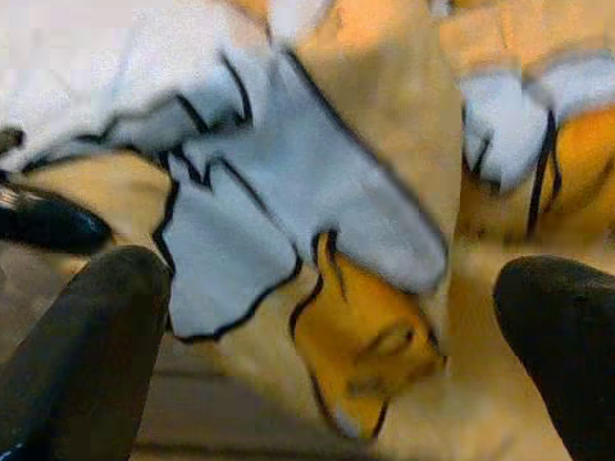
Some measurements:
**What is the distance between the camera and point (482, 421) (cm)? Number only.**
35.2

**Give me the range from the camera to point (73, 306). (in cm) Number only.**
7.5

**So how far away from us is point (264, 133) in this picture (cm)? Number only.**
27.9

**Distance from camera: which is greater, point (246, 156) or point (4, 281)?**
point (4, 281)

